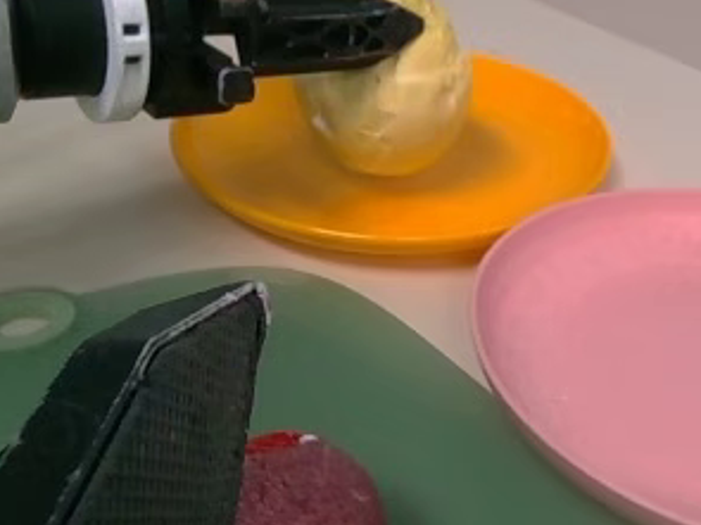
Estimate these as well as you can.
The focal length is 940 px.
Seen from the camera, pixel <48, 236> lies at a depth of 15 in.
Of pixel <181, 29> and pixel <321, 77>, the lower depth value goes to pixel <181, 29>.
Pixel <426, 369> is at a depth of 12 in.
